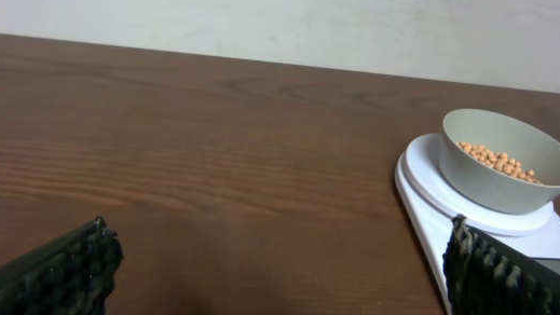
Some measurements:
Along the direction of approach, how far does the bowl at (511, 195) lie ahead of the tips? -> It's 6.4 inches.
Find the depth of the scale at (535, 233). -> It's about 12.3 inches away.
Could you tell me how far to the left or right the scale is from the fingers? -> 8.9 inches to the right, more or less.
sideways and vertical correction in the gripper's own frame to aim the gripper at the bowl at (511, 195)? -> Move 7.4 inches to the right and 4.3 inches down.
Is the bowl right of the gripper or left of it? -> The answer is right.
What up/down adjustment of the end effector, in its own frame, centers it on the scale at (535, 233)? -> You'd move 6.2 inches down.
